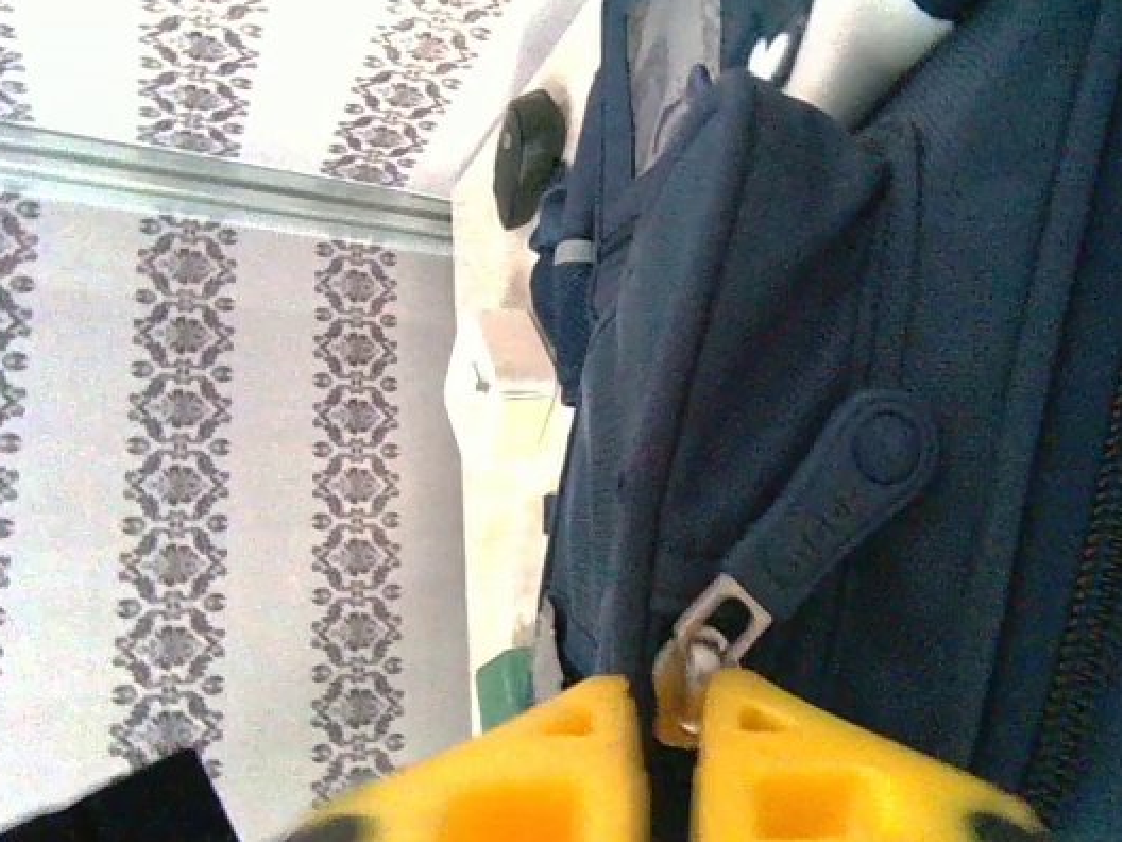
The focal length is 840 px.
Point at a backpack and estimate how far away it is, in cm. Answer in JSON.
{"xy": [946, 385], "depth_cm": 11.3}
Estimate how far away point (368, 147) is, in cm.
67.7
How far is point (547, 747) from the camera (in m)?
0.074
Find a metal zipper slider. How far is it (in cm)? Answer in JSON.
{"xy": [698, 647], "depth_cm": 9.8}
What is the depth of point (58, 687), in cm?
56.6
